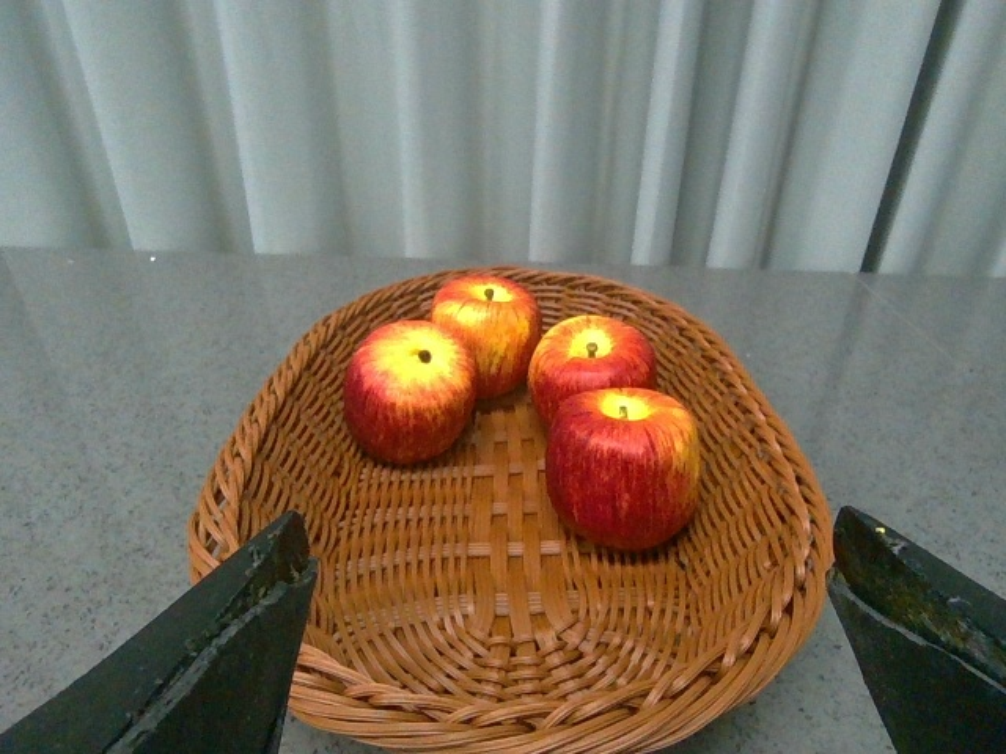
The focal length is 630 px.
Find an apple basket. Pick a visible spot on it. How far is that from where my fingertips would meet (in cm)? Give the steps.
Where the fingertips would meet: at (557, 518), depth: about 10.2 cm
Apple basket: at (473, 629), depth: about 24.8 cm
Forward = object depth - fingertip depth = 24.8 - 10.2 = 14.6 cm
Right of the fingertips: about -2.0 cm
Down from the fingertips: about 7.5 cm
Straight-line distance = sqrt(forward^2 + right^2 + down^2) = sqrt(14.6^2 + (-2.0)^2 + 7.5^2) = 16.5 cm
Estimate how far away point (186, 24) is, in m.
0.600
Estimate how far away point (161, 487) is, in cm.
33.8
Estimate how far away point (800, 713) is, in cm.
22.9
